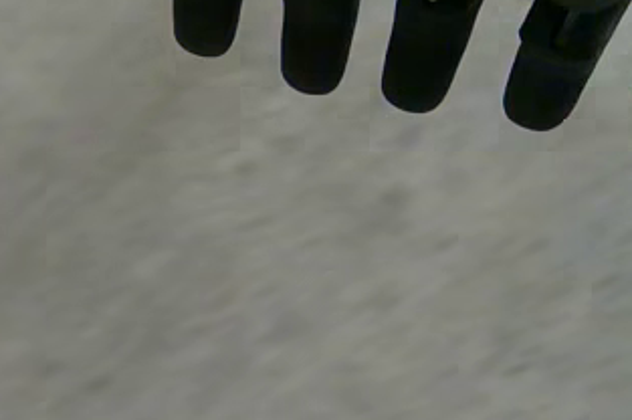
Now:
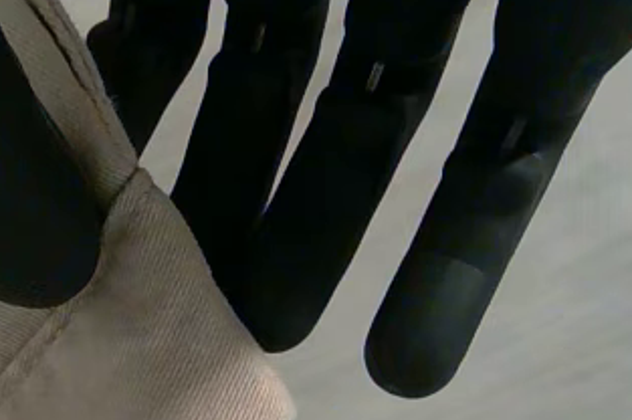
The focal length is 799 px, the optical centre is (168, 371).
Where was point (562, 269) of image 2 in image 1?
[495, 149]
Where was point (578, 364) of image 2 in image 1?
[533, 234]
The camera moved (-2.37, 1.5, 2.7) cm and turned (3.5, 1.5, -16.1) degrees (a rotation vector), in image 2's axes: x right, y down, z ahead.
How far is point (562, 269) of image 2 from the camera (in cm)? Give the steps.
Same point in image 1: (495, 149)
Lens distortion: small
With the camera's turn undone = (495, 149) rotated by (-3.5, -1.5, 16.1) degrees = (508, 296)
Parallax in x = 508 - 562 = -54 px
Pixels from centre = 508 - 168 = 340 px
Depth = (focal length * move right - pixels from centre * move ahead) / parallax = (799 * (-2.37) - 340 * 2.7) / (-54) = (-1893.63 - 918) / (-54) = -2811.63 / (-54) = 52.1 cm
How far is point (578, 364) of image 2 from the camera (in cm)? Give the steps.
Same point in image 1: (533, 234)
Lens distortion: small
With the camera's turn undone = (533, 234) rotated by (-3.5, -1.5, 16.1) degrees = (523, 386)
Parallax in x = 523 - 578 = -55 px
Pixels from centre = 523 - 168 = 355 px
Depth = (focal length * move right - pixels from centre * move ahead) / parallax = (799 * (-2.37) - 355 * 2.7) / (-55) = (-1893.63 - 958.5) / (-55) = -2852.13 / (-55) = 51.9 cm
